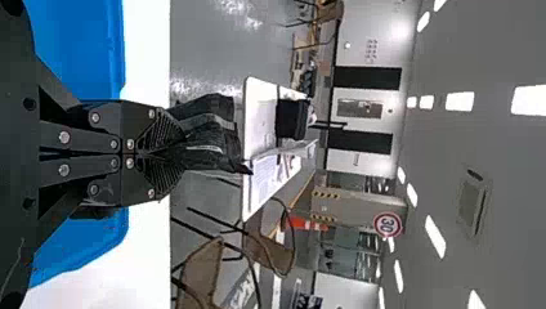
Operator: need width of the round red-rimmed sign
Tell me briefly.
Robot: 0.48 metres
Operator: At what distance from the camera does the round red-rimmed sign appear? Tell me briefly.
Robot: Close to 4.87 metres.
